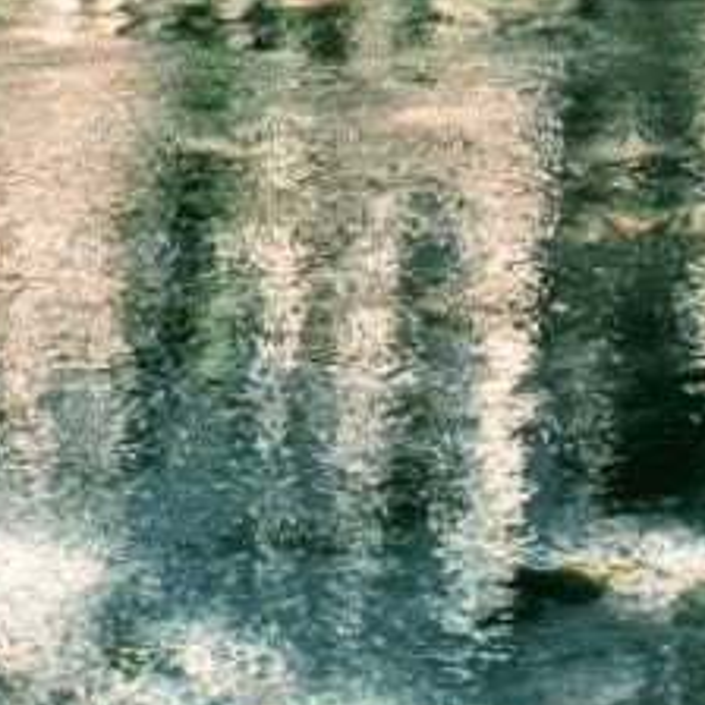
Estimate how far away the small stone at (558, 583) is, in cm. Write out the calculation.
Endpoints: (509, 585), (607, 585)
Actual size ≈ 20.2 cm
Size in pixels = 607 - 509 = 98 px
Focal length ≈ 2610 px
Distance from the camera = focal length · actual size / size in pixels = 2610 · 20.2 / 98 = 538.0 cm
